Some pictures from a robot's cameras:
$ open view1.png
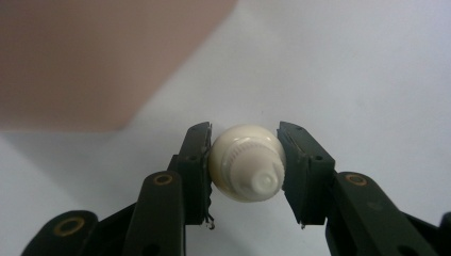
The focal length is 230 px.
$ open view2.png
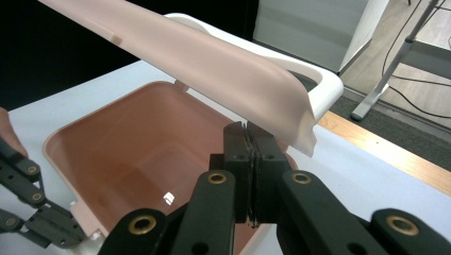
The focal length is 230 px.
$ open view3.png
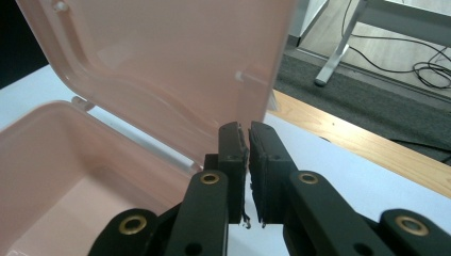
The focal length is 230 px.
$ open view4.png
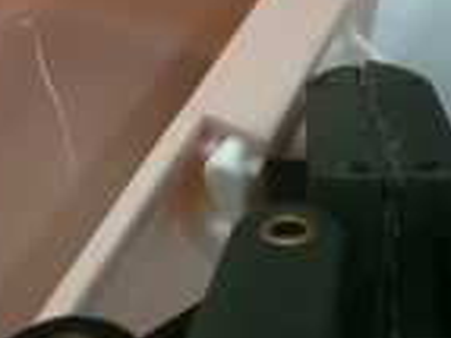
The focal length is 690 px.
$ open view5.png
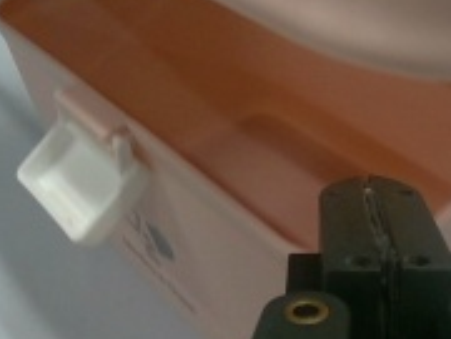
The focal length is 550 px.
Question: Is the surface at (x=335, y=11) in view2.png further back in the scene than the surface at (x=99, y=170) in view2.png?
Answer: yes

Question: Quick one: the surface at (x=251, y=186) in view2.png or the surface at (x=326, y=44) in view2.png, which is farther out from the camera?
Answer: surface at (x=326, y=44) in view2.png

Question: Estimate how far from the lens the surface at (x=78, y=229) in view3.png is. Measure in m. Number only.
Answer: 0.277

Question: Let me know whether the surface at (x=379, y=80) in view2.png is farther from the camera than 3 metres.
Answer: no

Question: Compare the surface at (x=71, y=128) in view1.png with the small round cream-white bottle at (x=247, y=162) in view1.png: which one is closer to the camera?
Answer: small round cream-white bottle at (x=247, y=162) in view1.png

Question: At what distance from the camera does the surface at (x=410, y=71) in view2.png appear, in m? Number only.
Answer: 1.783

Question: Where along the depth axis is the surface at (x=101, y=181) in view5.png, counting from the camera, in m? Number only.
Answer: 0.187

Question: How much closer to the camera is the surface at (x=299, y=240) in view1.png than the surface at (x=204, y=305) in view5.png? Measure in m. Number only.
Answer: 0.053

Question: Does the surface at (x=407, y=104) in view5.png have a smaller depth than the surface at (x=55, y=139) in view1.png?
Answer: no

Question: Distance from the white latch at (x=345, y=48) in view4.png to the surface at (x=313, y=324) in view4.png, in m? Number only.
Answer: 0.052

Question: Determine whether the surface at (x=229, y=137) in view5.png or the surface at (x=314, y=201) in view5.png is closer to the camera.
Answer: surface at (x=314, y=201) in view5.png

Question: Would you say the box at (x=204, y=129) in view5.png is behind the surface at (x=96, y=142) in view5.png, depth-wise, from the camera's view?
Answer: yes

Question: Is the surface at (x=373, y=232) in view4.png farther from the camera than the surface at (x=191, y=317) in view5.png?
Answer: no

